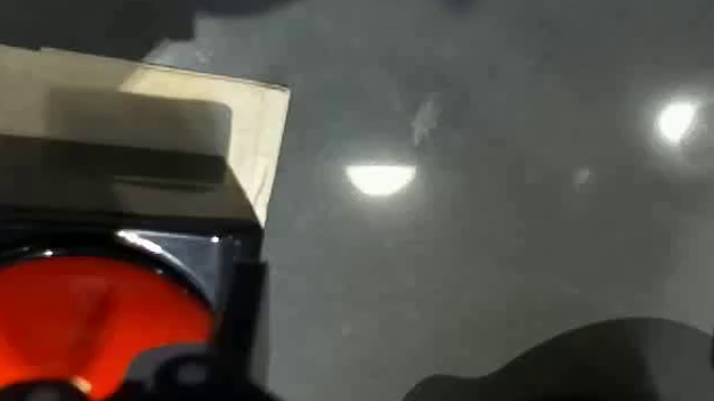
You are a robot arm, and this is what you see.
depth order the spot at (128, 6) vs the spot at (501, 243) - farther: The spot at (501, 243).
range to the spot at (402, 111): 31.0 cm.
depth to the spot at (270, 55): 28.8 cm.
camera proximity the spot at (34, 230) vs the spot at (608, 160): The spot at (34, 230).
